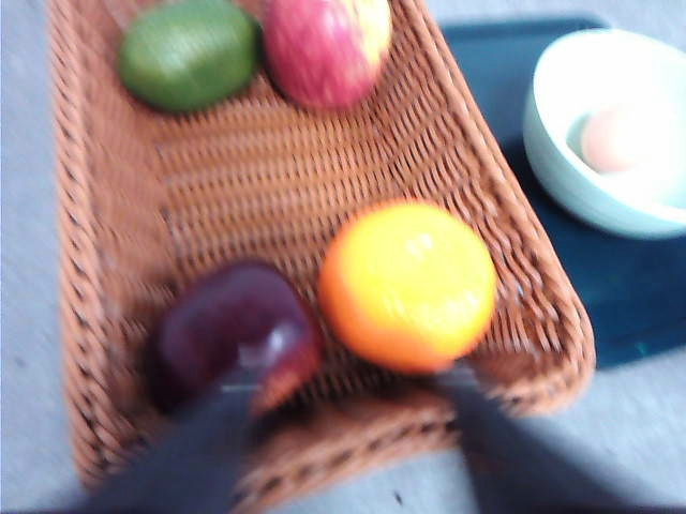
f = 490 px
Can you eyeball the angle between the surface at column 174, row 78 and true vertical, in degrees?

21

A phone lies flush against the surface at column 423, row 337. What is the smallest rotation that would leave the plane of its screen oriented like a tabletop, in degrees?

39

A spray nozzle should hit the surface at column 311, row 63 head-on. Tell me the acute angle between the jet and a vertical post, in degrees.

77

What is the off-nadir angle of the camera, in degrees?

28

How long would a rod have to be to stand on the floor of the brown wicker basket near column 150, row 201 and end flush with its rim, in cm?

5

